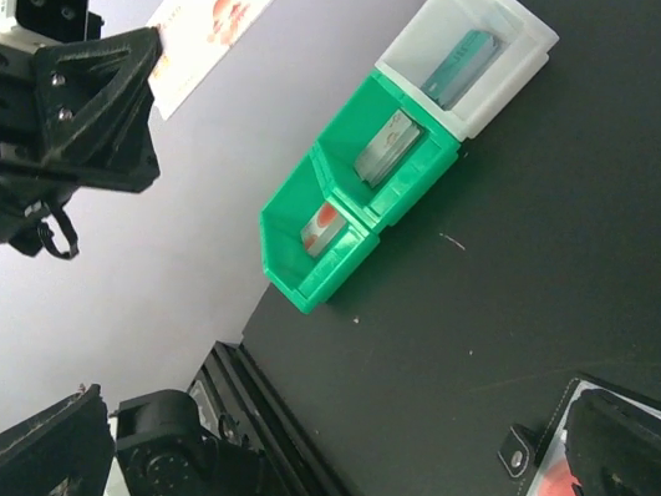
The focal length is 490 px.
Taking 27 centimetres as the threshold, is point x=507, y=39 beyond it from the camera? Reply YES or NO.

YES

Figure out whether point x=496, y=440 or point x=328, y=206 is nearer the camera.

point x=496, y=440

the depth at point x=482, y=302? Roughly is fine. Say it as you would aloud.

thirty-eight centimetres

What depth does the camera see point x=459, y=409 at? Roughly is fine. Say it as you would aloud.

thirty-five centimetres

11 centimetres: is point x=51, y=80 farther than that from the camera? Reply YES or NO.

YES

